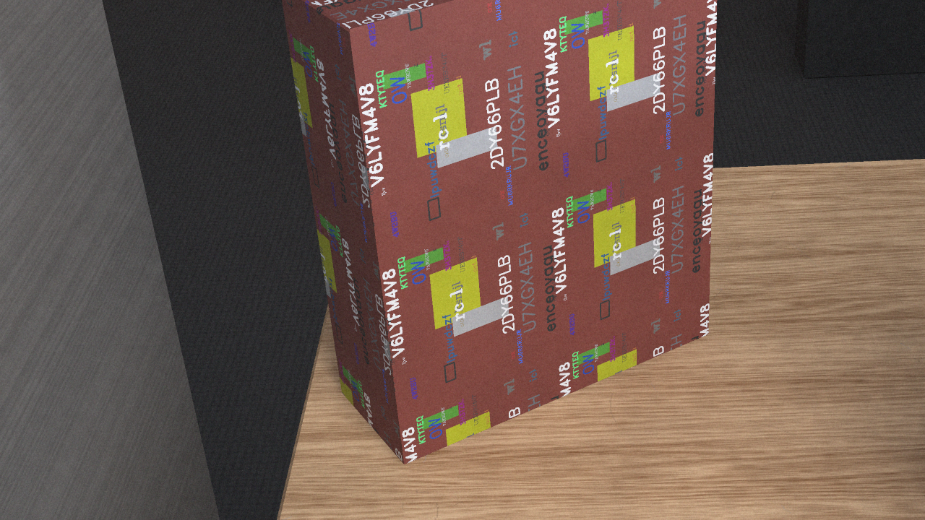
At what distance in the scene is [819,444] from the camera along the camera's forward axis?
0.593 m

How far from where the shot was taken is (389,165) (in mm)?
528

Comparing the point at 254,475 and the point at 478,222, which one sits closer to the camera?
the point at 478,222

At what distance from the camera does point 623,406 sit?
62.6cm

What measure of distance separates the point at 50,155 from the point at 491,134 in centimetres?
27.6

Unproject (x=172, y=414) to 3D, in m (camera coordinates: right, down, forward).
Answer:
(-0.194, 0.103, 0.897)

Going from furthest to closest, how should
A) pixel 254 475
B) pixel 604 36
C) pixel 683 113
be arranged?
1. pixel 254 475
2. pixel 683 113
3. pixel 604 36

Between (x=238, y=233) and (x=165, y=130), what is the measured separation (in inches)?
17.85

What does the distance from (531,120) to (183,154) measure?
6.460 ft

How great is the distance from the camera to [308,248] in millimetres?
2124

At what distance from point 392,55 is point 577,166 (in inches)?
4.32

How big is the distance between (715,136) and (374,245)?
73.84 inches

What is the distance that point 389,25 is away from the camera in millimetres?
500

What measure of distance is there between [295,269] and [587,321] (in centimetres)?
148.4

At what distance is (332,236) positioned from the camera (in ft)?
1.925

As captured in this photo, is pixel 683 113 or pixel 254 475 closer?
pixel 683 113

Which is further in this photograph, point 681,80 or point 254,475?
point 254,475

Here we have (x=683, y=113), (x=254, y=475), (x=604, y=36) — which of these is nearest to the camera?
(x=604, y=36)

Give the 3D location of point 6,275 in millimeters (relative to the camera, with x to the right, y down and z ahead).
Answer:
(-218, 7, 641)

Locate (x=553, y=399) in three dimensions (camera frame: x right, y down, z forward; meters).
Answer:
(0.043, 0.065, 0.632)

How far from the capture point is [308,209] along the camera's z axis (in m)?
2.230

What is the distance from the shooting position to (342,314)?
0.610 meters

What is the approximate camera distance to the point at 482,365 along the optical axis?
599 mm
